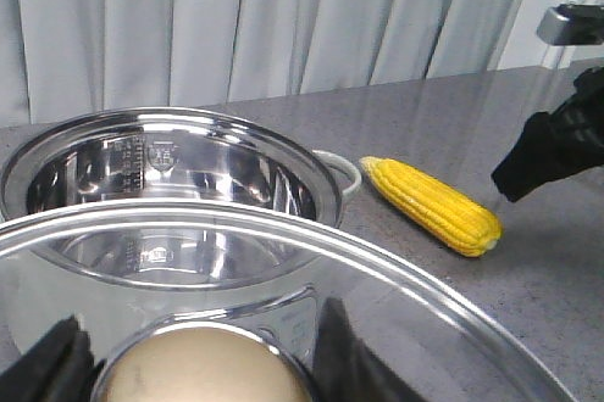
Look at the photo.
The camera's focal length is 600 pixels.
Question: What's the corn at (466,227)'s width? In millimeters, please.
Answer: 49 millimeters

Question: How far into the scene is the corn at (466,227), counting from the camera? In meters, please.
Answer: 0.584 meters

